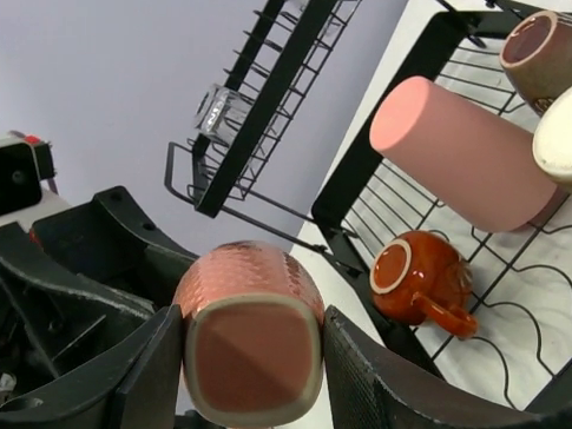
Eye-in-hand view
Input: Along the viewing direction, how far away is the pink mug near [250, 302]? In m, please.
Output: 0.140 m
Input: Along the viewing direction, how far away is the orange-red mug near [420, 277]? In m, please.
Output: 0.368 m
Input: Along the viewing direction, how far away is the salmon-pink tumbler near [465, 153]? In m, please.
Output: 0.328 m
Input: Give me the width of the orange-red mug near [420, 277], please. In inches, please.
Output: 3.2 in
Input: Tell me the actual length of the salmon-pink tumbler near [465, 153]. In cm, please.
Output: 14.6 cm
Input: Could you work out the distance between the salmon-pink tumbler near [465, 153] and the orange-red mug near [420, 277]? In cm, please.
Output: 10.0 cm
